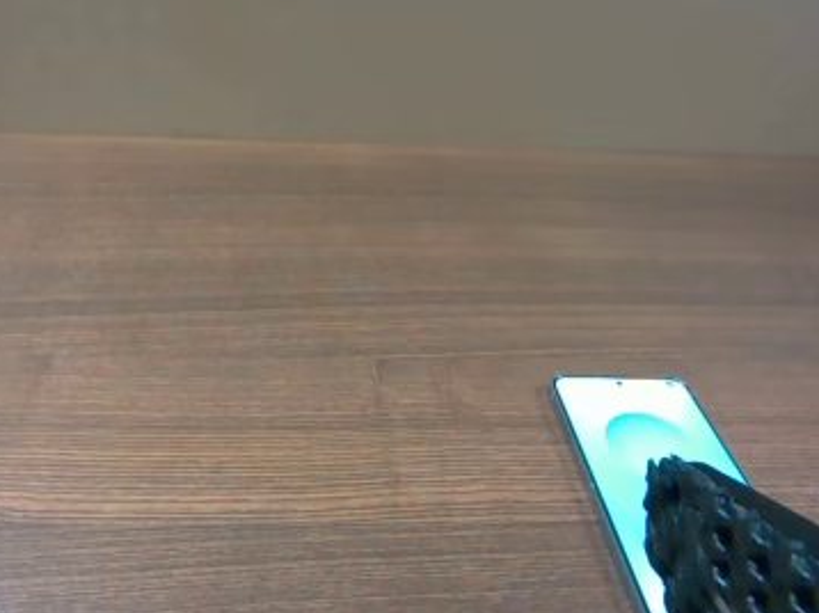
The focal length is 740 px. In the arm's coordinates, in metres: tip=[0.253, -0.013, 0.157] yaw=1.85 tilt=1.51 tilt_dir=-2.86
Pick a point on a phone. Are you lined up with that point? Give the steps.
Phone: at (632, 419)
Spot straight below the gripper: below the image
Gap right in the image ≈ 0.162 m
Gap up in the image ≈ 0.197 m
Image right, in the arm's axes = (cos(yaw), sin(yaw)) = (cos(1.85), sin(1.85)) = (-0.276, 0.961)
Image up, in the arm's axes = (-sin(yaw), cos(yaw)) = (-0.961, -0.276)
Move = gap right × image right + gap up × image up = 0.162 × (-0.276, 0.961) + 0.197 × (-0.961, -0.276) = (-0.234, 0.101) m
New position = tip + move = (0.253, -0.013) + (-0.234, 0.101) = (0.019, 0.088) m
Distance to move = √((-0.234)² + 0.101²) = 0.255 m
Lined up (within 0.02 m)? 0.255 ≥ 0.02, so no
